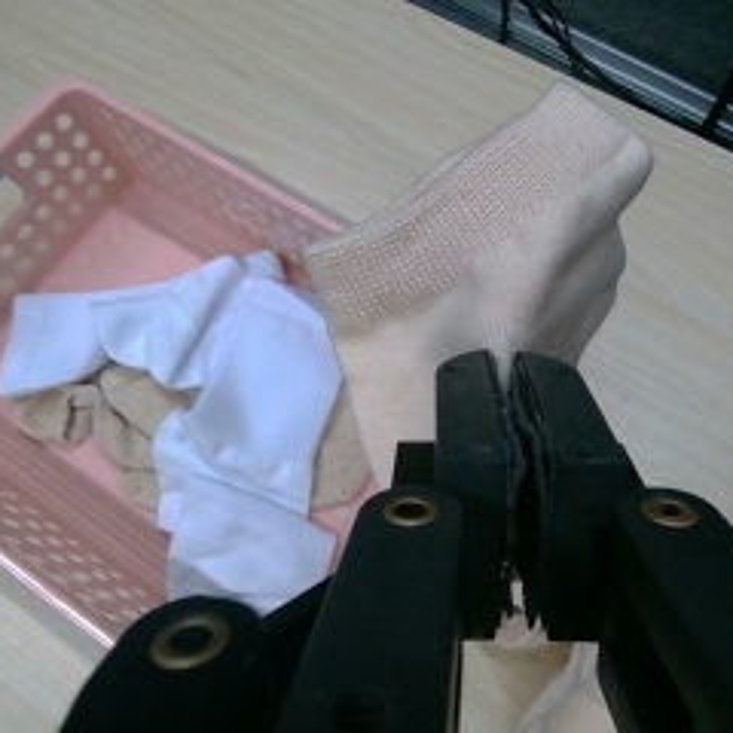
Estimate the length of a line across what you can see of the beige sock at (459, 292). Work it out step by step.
Actual size ≈ 7.9 cm
Endpoints: (345, 369), (648, 168)
Size in pixels = sqrt((648 - 345)^2 + (369 - 168)^2) = 364 px
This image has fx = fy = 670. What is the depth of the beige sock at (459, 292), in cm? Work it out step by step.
Depth = focal length * actual size / size in pixels = 670 * 7.9 / 364 = 14.5 cm
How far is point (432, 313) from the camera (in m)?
0.14
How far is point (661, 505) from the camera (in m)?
0.07
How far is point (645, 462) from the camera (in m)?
0.37
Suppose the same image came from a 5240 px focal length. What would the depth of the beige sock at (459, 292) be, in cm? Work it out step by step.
Depth = focal length * actual size / size in pixels = 5240 * 7.9 / 364 = 113.7 cm
